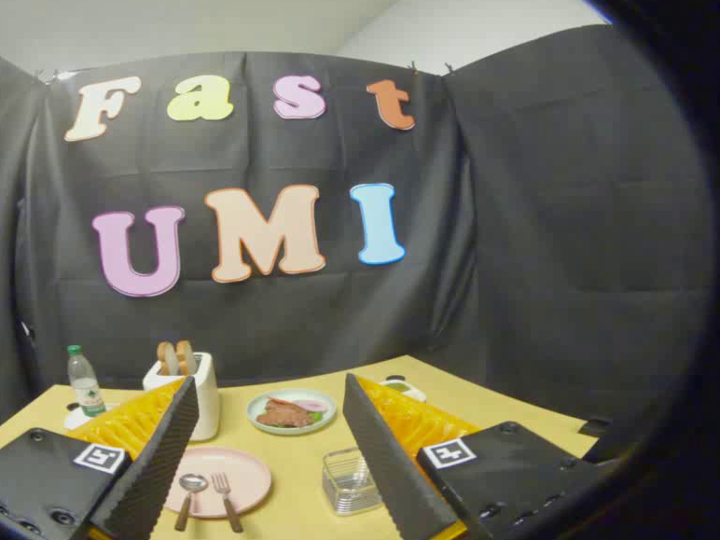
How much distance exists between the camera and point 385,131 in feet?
3.435

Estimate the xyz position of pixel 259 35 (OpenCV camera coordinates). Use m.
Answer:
(-0.473, -1.672, 1.279)

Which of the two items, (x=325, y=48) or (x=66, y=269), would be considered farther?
(x=325, y=48)

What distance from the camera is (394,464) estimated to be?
79 mm

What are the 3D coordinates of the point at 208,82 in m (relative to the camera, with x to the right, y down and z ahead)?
(-0.475, -0.765, 0.781)

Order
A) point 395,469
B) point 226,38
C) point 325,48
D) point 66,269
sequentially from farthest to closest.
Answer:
point 325,48
point 226,38
point 66,269
point 395,469

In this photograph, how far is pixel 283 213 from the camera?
2.935ft

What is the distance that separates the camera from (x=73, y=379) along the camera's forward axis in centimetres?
37.5

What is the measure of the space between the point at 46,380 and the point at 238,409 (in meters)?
0.744

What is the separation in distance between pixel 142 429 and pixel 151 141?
1011 mm

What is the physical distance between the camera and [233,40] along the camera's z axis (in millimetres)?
1214

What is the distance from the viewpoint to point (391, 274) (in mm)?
1042

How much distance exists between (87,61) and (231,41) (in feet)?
3.010

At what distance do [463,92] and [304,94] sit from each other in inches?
26.99

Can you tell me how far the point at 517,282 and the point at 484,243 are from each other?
0.212m

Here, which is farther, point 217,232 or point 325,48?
point 325,48

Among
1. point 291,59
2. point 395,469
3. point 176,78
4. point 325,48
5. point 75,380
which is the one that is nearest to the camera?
point 395,469

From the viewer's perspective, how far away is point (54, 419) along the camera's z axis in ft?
1.161

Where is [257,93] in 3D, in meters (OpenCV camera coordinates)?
(-0.309, -0.707, 0.854)

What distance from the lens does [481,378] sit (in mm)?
1009

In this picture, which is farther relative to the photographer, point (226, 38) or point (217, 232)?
point (226, 38)

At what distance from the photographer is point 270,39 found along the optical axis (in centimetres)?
130.9

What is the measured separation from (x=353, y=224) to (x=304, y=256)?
0.207m
